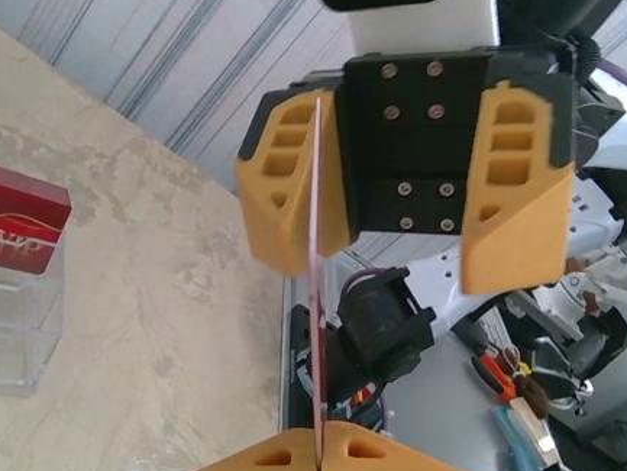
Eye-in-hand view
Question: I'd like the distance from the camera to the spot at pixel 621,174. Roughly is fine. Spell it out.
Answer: Forty-nine centimetres

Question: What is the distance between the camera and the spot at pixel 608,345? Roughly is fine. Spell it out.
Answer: Two hundred five centimetres

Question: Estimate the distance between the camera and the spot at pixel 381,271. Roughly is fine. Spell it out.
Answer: Fifty-three centimetres

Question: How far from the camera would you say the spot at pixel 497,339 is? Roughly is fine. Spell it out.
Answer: One hundred two centimetres

